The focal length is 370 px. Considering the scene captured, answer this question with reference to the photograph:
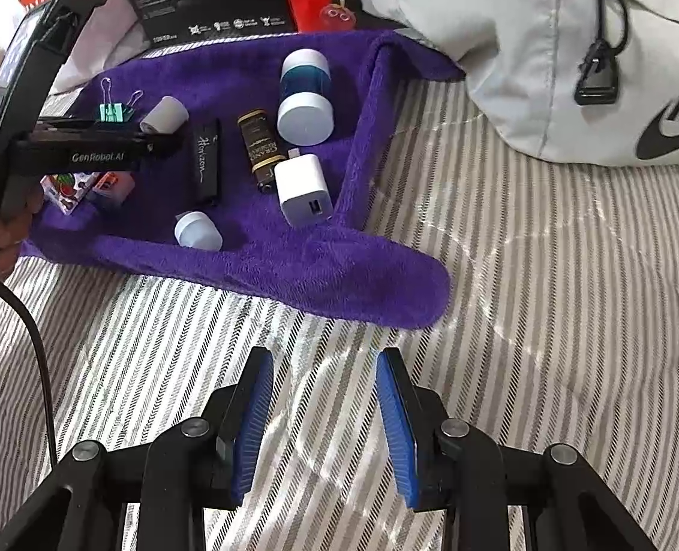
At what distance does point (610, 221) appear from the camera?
0.605ft

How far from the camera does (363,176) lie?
184 millimetres

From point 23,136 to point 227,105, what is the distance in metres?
0.175

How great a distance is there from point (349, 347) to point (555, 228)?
0.137 meters

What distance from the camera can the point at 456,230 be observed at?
7.81 inches

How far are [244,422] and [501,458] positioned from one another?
6.0 centimetres

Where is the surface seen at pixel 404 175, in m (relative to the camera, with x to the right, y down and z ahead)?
(0.041, -0.062, 0.220)

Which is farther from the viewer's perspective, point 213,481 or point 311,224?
point 311,224

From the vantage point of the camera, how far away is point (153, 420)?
0.571 ft

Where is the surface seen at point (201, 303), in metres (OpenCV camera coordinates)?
(-0.078, 0.017, 0.201)

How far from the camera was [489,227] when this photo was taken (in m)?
0.196

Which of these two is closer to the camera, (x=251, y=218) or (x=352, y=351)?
(x=352, y=351)

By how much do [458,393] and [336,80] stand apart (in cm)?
23.4

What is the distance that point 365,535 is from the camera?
137 millimetres

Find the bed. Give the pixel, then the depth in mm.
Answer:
[557, 336], 163 mm

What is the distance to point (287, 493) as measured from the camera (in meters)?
0.151

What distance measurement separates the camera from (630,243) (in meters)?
0.177

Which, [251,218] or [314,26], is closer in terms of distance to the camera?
[251,218]
